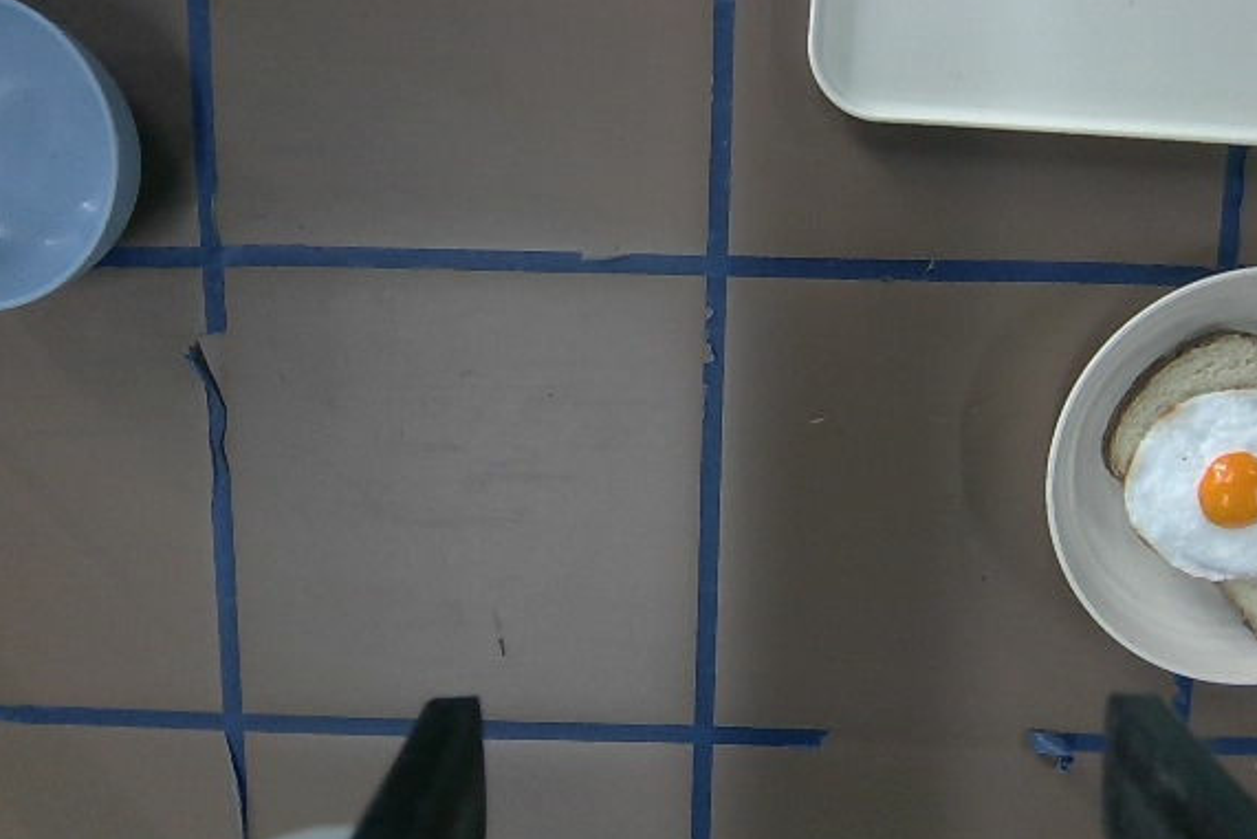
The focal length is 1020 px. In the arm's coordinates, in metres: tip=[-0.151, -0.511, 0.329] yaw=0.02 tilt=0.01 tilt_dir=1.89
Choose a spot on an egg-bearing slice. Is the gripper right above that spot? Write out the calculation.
Egg-bearing slice: pixel (1225, 478)
Going straight down, the gripper lands at: (739, 403)
Gap right in the picture ≈ 0.219 m
Gap up in the picture ≈ -0.034 m
Picture right, in the arm's axes = (cos(yaw), sin(yaw)) = (cos(0.02), sin(0.02)) = (1.000, 0.020)
Picture up, in the arm's axes = (-sin(yaw), cos(yaw)) = (-0.020, 1.000)
Move = gap right × picture right + gap up × picture up = 0.219 × (1.000, 0.020) + (-0.034) × (-0.020, 1.000) = (0.220, -0.030) m
Target = tip + move = (-0.151, -0.511) + (0.220, -0.030) = (0.069, -0.541) m
Distance to move = √(0.220² + (-0.030)²) = 0.222 m
Lined up (within 0.02 m)? 0.222 ≥ 0.02, so no
